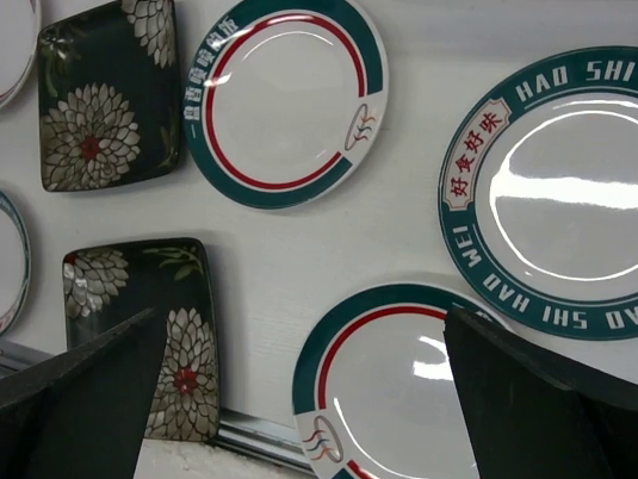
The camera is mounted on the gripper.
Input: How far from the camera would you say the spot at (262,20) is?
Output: 17.0 inches
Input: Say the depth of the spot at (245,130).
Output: 17.5 inches
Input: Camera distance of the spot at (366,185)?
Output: 15.8 inches
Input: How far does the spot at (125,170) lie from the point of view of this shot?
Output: 18.9 inches
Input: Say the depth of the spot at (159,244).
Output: 17.8 inches
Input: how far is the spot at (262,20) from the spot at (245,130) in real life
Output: 4.0 inches
